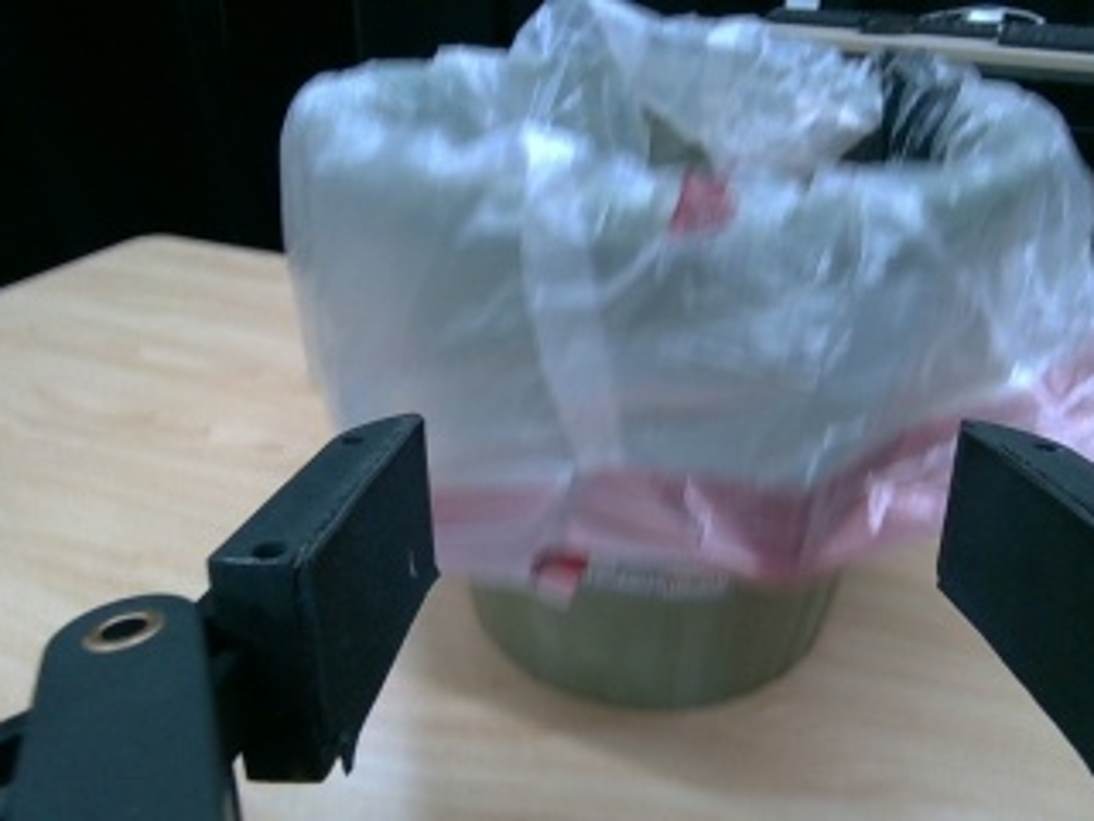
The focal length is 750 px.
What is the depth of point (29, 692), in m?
0.28
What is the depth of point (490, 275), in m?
0.16
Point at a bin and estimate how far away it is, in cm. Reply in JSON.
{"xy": [661, 637], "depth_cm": 25.2}
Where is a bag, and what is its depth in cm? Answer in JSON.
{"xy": [668, 326], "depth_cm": 15.8}
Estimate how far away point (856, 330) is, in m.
0.16
